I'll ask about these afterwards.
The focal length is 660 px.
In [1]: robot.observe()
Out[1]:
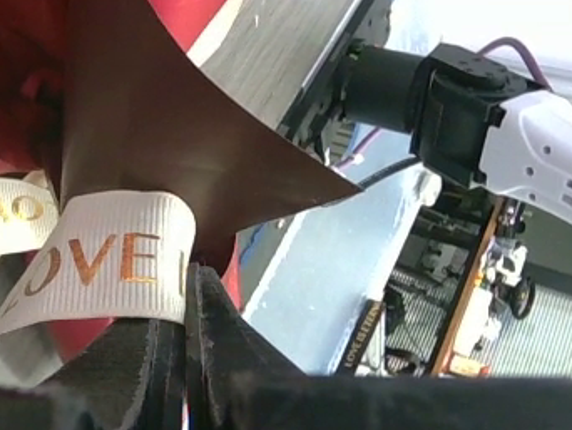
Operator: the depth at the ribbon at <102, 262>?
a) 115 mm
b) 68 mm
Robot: a
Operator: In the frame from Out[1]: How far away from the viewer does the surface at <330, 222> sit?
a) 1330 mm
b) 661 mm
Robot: b
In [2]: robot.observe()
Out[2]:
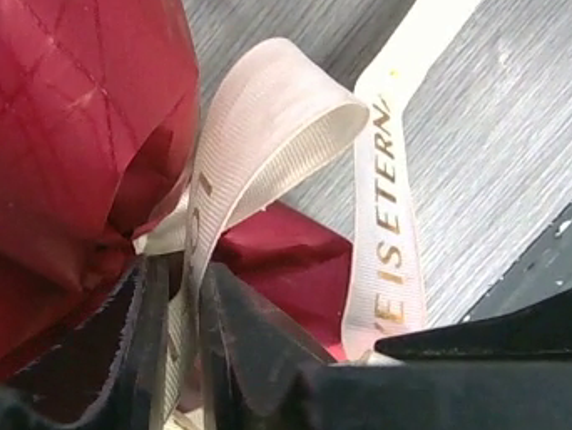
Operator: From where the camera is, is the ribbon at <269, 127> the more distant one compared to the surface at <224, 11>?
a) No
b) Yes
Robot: a
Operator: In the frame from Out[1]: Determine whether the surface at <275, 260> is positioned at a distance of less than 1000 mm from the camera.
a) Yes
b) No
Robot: a
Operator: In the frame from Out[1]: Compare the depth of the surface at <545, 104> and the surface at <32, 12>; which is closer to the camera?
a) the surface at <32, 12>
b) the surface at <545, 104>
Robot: a
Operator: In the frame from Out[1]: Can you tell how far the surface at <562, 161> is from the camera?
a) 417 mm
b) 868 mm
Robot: a
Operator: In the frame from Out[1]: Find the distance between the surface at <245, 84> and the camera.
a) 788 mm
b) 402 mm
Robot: b
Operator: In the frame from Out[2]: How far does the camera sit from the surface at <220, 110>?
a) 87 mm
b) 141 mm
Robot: b
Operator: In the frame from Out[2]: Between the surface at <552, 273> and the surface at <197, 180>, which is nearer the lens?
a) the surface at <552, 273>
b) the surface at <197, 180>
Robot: b
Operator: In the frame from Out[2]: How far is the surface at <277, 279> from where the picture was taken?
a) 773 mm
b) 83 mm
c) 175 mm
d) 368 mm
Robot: c
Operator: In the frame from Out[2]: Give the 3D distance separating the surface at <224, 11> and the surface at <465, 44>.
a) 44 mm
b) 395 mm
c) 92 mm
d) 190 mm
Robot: c
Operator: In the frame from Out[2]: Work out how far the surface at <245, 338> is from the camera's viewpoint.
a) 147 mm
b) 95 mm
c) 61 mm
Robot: b
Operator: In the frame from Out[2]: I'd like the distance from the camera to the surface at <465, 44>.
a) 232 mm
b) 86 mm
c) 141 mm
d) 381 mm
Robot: a
